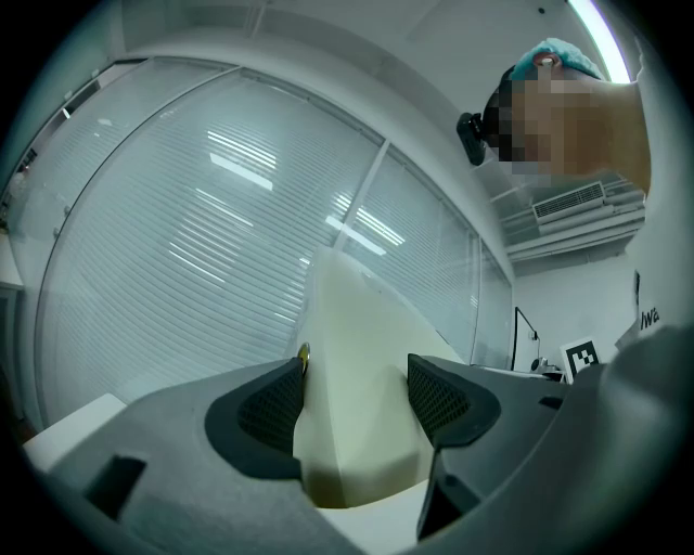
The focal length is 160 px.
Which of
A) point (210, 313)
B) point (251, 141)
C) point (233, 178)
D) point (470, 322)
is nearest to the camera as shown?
point (210, 313)

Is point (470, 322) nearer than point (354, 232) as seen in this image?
No

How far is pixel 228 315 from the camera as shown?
388 mm

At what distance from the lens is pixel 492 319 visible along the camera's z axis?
113.4cm

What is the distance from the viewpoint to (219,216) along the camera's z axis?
0.410m

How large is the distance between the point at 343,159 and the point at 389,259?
514 millimetres

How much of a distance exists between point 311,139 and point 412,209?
62.5cm

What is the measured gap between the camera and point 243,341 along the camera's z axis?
1.297ft

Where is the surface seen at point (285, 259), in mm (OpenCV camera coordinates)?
(-198, -54, 488)

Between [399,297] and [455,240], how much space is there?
71.2 centimetres

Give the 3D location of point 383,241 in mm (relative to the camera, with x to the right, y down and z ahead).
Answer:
(147, -155, 691)

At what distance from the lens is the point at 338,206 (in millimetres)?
610

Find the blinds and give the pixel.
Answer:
(163,271)

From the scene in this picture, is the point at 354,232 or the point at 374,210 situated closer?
the point at 354,232

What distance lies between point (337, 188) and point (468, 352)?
48.24 inches

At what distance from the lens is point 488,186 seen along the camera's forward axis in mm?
1650

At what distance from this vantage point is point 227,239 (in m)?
0.415

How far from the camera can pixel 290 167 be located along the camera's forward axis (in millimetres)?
542
